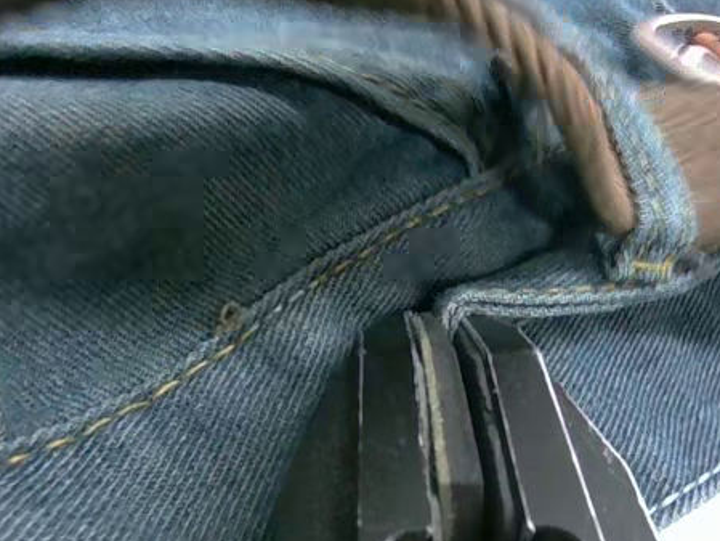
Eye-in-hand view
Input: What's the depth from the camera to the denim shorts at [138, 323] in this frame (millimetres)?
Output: Its depth is about 86 millimetres.
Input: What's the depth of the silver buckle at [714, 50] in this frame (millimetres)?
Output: Its depth is about 139 millimetres.
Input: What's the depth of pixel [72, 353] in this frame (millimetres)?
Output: Its depth is about 83 millimetres.
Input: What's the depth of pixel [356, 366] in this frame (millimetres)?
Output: Its depth is about 76 millimetres.
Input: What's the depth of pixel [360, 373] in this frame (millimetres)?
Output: Its depth is about 75 millimetres.
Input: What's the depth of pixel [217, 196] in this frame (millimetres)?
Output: Its depth is about 90 millimetres.
